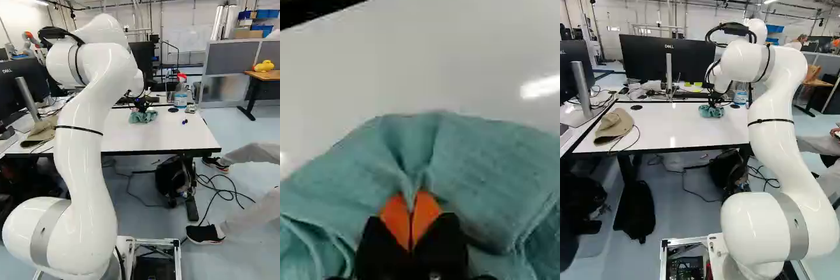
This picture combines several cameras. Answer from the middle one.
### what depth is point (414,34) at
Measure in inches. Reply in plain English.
From the viewpoint of this photo, point (414,34) is 9.7 in away.

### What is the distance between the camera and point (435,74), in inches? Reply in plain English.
The distance from the camera to point (435,74) is 9.3 in.

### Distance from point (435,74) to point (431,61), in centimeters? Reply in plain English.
From point (431,61) to point (435,74) it is 1.1 cm.

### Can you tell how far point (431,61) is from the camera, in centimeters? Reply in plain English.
In this image, the depth of point (431,61) is roughly 23.8 cm.

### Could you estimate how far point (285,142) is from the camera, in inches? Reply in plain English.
The depth of point (285,142) is 9.3 in.

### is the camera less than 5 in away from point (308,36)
no

